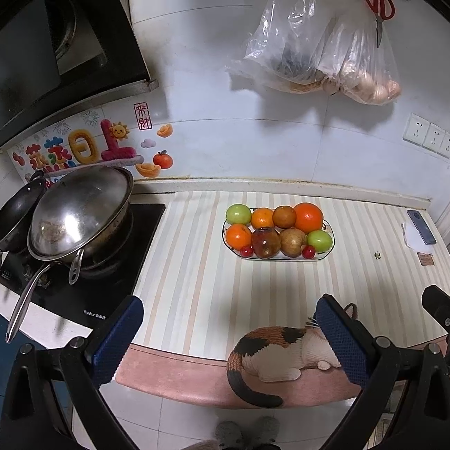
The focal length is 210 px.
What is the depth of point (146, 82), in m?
0.318
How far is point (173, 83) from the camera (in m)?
0.395
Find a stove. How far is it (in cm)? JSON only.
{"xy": [85, 302], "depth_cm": 40.8}
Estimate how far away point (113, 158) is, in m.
0.569
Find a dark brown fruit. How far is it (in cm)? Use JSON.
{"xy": [266, 241], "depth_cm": 42.2}
